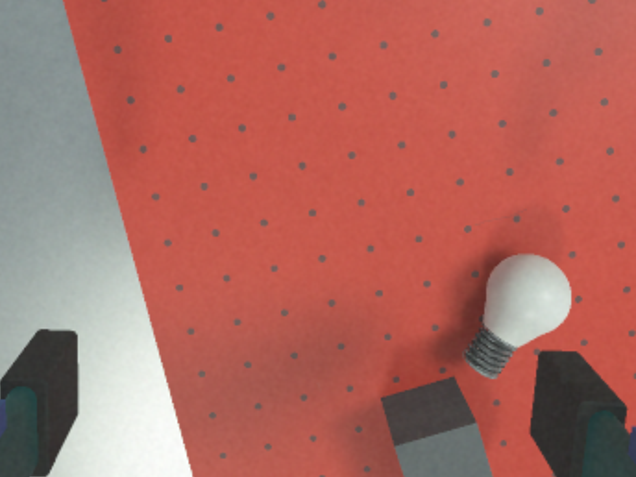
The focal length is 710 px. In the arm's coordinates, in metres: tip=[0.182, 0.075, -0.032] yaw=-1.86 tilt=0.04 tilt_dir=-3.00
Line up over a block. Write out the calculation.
Block: at (442, 457)
Where the gripper would land: (294, 280)
Gap right in the image ≈ 0.043 m
Gap up in the image ≈ -0.040 m
Image right, in the arm's axes = (cos(yaw), sin(yaw)) = (cos(-1.86), sin(-1.86)) = (-0.285, -0.958)
Image up, in the arm's axes = (-sin(yaw), cos(yaw)) = (0.958, -0.285)
Move = gap right · image right + gap up · image up = 0.043 · (-0.285, -0.958) + (-0.040) · (0.958, -0.285) = (-0.051, -0.030) m
Goal = tip + move = (0.182, 0.075) + (-0.051, -0.030) = (0.131, 0.045) m
Distance to move = √((-0.051)² + (-0.030)²) = 0.059 m
Lined up already (within 0.02 m)? 0.059 ≥ 0.02, so no
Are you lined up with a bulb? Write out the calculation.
Bulb: at (518, 309)
Where the gripper would land: (294, 280)
Gap right in the image ≈ 0.061 m
Gap up in the image ≈ 0.003 m
Image right, in the arm's axes = (cos(yaw), sin(yaw)) = (cos(-1.86), sin(-1.86)) = (-0.285, -0.958)
Image up, in the arm's axes = (-sin(yaw), cos(yaw)) = (0.958, -0.285)
Move = gap right · image right + gap up · image up = 0.061 · (-0.285, -0.958) + 0.003 · (0.958, -0.285) = (-0.015, -0.059) m
Goal = tip + move = (0.182, 0.075) + (-0.015, -0.059) = (0.167, 0.016) m
Distance to move = √((-0.015)² + (-0.059)²) = 0.061 m
Lined up (within 0.02 m)? 0.061 ≥ 0.02, so no
